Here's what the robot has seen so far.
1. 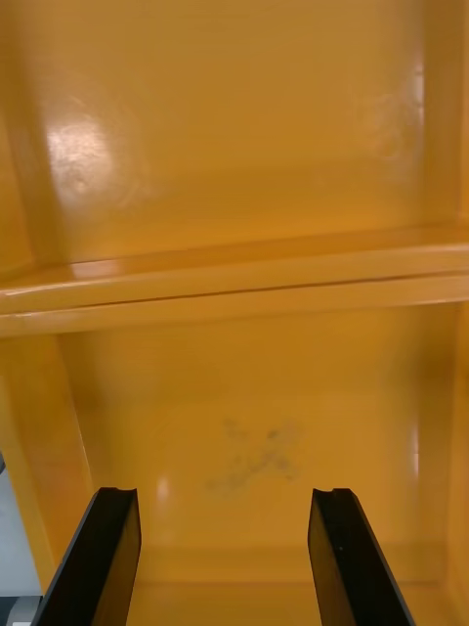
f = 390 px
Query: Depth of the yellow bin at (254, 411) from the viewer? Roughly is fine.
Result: around 303 millimeters
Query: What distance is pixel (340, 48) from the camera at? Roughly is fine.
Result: around 233 millimeters
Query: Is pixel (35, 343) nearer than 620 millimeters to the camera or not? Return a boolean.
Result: true
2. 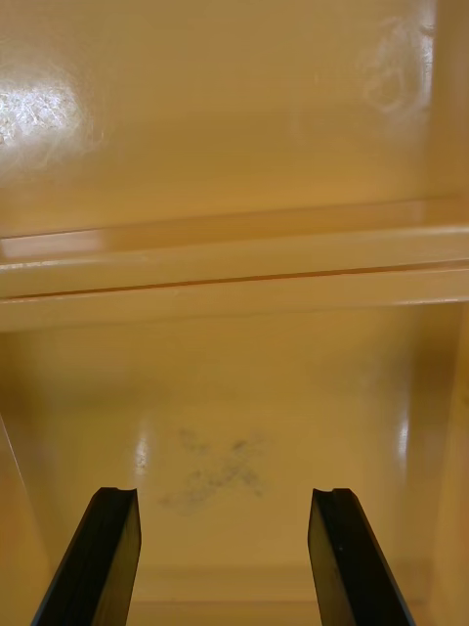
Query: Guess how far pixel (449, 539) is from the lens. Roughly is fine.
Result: around 264 millimeters
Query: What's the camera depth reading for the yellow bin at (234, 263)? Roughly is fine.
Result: around 155 millimeters
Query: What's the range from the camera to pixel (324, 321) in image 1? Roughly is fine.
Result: around 279 millimeters
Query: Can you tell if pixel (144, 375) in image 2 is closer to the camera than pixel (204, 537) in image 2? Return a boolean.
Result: true
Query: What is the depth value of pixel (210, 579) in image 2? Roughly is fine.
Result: around 304 millimeters
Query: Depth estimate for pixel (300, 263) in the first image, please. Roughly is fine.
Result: around 205 millimeters
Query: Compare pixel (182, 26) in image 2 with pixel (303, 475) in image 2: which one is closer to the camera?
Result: pixel (182, 26) in image 2
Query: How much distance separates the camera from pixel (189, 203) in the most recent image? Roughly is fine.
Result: around 210 millimeters
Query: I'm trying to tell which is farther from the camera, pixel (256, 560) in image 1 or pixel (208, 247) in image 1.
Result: pixel (256, 560) in image 1
